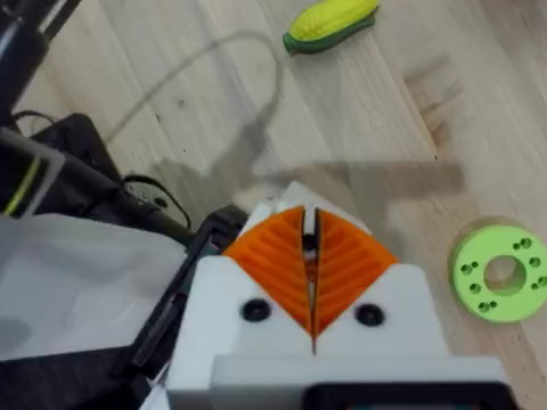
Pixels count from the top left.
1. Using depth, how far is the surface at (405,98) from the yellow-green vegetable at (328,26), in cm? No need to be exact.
10 cm
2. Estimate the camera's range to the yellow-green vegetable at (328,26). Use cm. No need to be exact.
36 cm
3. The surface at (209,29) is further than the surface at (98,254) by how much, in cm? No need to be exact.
22 cm
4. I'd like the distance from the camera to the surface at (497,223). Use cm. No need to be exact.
38 cm
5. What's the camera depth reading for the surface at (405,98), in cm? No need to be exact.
38 cm
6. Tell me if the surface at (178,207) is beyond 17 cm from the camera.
yes
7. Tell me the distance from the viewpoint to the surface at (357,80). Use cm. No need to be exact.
39 cm
